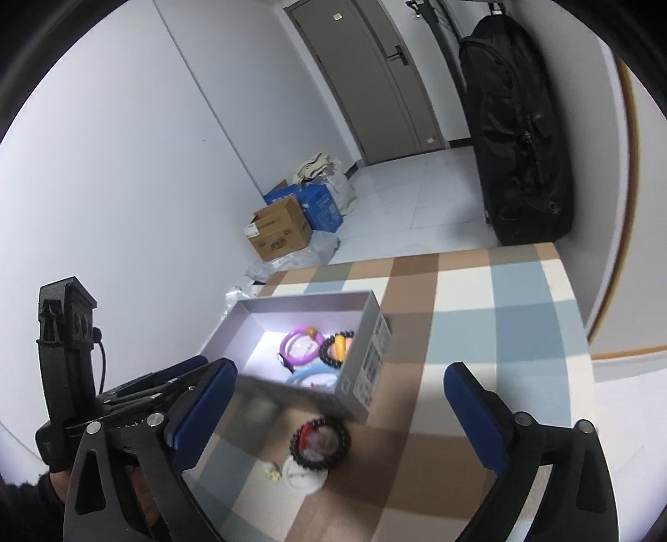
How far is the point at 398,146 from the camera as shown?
7.011 feet

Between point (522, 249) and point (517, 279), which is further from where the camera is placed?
point (522, 249)

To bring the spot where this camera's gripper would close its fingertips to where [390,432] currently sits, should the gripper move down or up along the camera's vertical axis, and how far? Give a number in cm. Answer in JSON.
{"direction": "down", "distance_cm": 7.3}

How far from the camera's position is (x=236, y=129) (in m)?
1.158

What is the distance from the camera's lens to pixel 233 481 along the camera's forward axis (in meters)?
0.178

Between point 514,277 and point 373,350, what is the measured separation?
0.168m

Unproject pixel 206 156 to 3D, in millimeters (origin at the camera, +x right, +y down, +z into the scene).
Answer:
(-657, -652, 1016)

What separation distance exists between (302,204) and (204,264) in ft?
1.931

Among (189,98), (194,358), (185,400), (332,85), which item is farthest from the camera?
(332,85)

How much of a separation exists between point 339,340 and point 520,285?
0.624ft

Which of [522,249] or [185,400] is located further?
[522,249]

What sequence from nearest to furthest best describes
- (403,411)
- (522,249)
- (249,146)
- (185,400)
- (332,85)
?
(185,400), (403,411), (522,249), (249,146), (332,85)

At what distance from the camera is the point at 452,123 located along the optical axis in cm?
176.7

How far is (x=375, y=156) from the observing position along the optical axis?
90.47 inches

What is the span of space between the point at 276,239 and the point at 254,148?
0.630 m

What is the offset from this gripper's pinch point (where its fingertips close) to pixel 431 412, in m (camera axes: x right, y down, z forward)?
(0.068, 0.058, 0.043)

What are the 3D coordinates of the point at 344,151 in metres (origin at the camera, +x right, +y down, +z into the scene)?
(0.039, -1.330, 2.227)

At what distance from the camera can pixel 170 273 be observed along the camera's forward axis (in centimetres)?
89.8

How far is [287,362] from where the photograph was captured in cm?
26.0

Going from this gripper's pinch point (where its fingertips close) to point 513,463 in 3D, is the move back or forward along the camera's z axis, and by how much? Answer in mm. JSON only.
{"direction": "back", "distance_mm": 84}

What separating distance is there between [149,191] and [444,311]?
1.127 m

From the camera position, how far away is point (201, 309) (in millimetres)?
1020

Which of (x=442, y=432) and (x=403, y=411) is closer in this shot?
(x=442, y=432)

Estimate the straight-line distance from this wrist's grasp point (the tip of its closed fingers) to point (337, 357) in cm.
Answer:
10.2

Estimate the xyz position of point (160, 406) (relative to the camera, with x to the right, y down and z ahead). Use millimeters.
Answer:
(-99, 64, 105)

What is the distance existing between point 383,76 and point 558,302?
2.406m

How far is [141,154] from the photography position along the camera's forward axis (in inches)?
28.24
